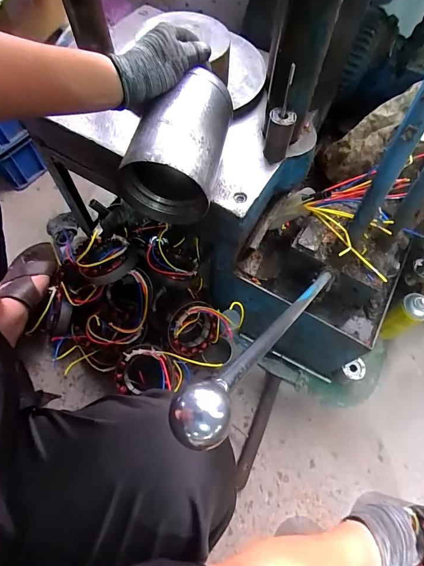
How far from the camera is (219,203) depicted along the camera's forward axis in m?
0.48

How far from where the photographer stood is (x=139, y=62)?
38.9 cm

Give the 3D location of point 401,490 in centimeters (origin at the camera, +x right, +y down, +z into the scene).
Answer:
(40.0, 43.6, 71.0)

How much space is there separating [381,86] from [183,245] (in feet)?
1.90

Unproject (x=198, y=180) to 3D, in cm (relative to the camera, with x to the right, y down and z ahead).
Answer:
(-1.4, -11.3, 36.2)

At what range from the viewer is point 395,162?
1.292 ft

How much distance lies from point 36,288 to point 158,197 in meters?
0.48

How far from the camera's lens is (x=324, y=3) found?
0.37m

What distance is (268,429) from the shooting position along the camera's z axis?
2.514ft

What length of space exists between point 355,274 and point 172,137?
0.36m

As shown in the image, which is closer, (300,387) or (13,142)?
(300,387)

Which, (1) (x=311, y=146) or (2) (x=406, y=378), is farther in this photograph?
(2) (x=406, y=378)

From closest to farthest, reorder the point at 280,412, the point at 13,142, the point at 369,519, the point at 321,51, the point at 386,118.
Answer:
the point at 321,51, the point at 369,519, the point at 386,118, the point at 280,412, the point at 13,142

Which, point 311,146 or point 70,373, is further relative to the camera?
point 70,373

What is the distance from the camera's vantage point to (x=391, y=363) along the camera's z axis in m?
0.82

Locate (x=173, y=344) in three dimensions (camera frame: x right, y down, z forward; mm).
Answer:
(-77, 121, 683)

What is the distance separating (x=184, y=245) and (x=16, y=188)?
0.59 metres

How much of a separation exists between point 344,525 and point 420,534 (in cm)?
26.0

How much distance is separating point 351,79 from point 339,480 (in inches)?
34.31

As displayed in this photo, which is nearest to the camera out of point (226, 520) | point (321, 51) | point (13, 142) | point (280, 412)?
point (226, 520)

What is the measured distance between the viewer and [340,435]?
0.76 meters

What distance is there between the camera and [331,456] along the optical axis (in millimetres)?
743

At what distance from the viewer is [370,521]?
0.49 metres
